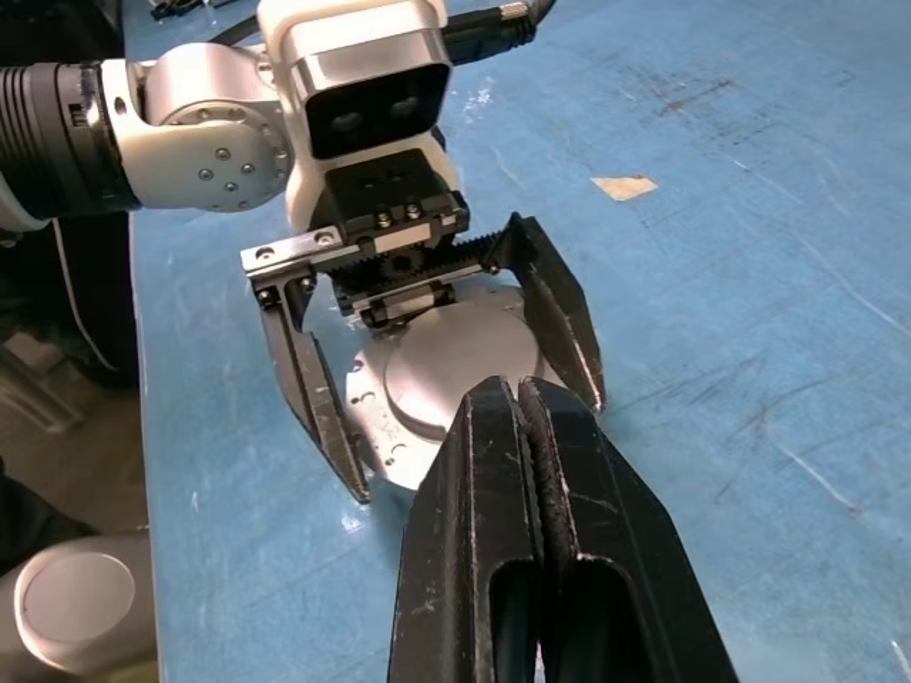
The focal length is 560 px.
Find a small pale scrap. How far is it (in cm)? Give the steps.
Pixel: (618, 188)
Edge pixels: (603, 190), (657, 186)
Apparent size = sqrt((657 - 603)**2 + (190 - 186)**2) = 54 px
True size ~ 2.8 cm
Distance = focal length * true size / apparent size = 560 * 2.8 / 54 = 29.0 cm
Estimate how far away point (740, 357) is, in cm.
22.3
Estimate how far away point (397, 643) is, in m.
0.056
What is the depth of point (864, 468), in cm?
18.5
